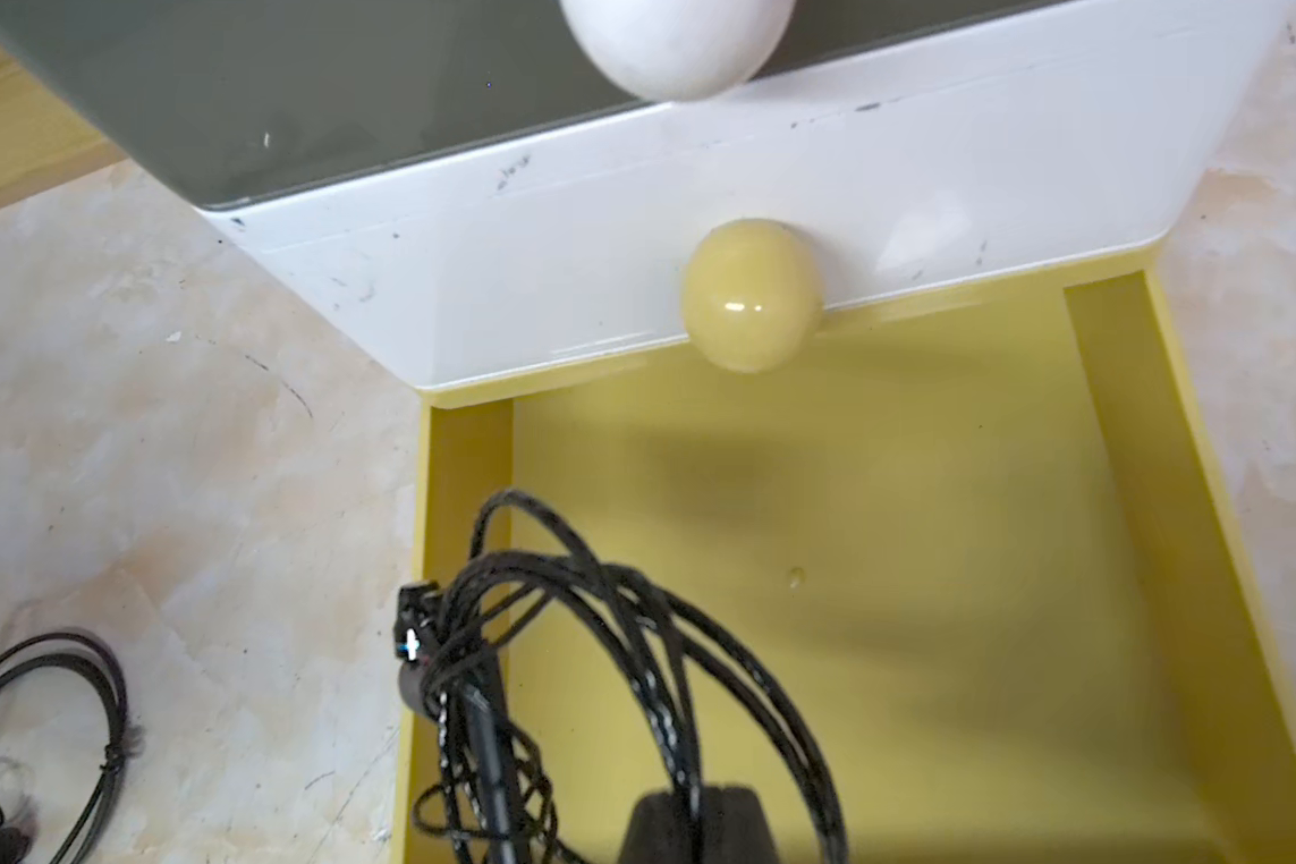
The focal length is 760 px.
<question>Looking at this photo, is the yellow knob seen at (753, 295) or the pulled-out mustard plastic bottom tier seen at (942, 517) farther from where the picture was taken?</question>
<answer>The pulled-out mustard plastic bottom tier.</answer>
